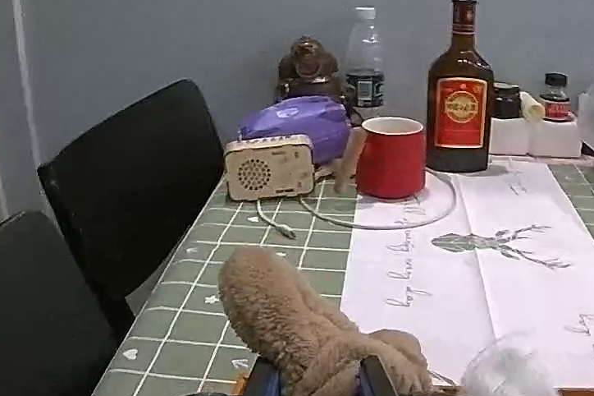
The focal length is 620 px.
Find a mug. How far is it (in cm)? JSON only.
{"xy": [392, 157], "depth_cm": 76.4}
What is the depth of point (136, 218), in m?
0.669
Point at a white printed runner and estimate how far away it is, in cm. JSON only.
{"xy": [487, 268], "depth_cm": 63.0}
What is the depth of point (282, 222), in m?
0.734
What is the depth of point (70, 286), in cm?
48.9
